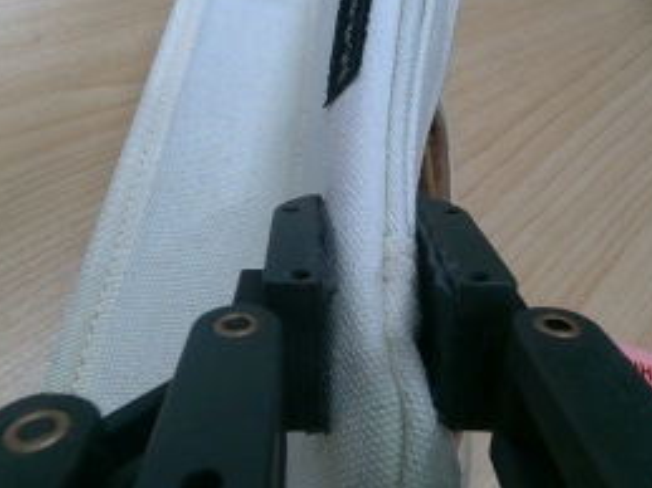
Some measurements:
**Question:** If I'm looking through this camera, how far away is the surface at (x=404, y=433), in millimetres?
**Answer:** The camera is 83 millimetres from the surface at (x=404, y=433).

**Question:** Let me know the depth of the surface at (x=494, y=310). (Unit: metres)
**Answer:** Around 0.080 metres.

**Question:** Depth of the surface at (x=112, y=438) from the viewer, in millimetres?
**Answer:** It's roughly 66 millimetres from the lens.

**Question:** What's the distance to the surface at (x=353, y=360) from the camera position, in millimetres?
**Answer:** Roughly 90 millimetres from the viewpoint.

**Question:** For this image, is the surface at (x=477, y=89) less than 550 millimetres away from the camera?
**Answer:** yep

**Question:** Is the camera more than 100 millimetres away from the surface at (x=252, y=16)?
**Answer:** yep

